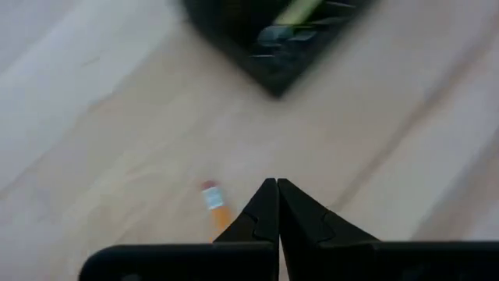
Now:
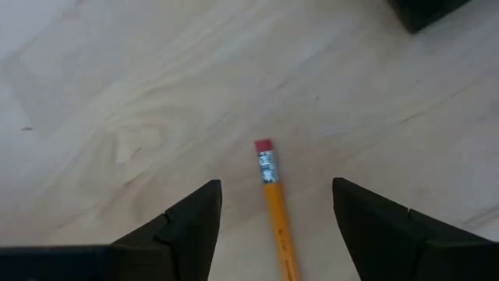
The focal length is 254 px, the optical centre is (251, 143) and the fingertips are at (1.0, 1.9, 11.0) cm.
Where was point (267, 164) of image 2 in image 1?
[214, 195]
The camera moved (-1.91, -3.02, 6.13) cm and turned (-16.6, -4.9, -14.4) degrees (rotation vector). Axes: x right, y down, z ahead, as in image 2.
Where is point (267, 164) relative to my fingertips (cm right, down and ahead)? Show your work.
Same point in image 1: (214, 195)
Lens distortion: small
With the camera's turn undone = (214, 195) rotated by (16.6, 4.9, 14.4) degrees = (234, 113)
Shift in y = 113 − 164 = -51 px
Pixels from centre = 113 − 143 = -30 px
Depth = (focal length × move down − pixels from centre × move ahead) ÷ shift = (254 × (-3.02) − (-30) × 6.13) ÷ (-51) = (-767.08 − (-183.9)) ÷ (-51) = -583.18 ÷ (-51) = 11.4 cm
Right of the camera = (x − centre x) × depth ÷ focal length = (267 − 251) × 11.4 ÷ 254 = 0.7 cm
Down from the camera = (y − centre y) × depth ÷ focal length = (164 − 143) × 11.4 ÷ 254 = 0.9 cm
From the fingertips = (right, down, depth) − fingertips = (0.7, 0.9, 11.4) − (1.0, 1.9, 11.0) = (-0.3, -1.0, 0.4) cm
Would closing now pinch that exact spot? maybe
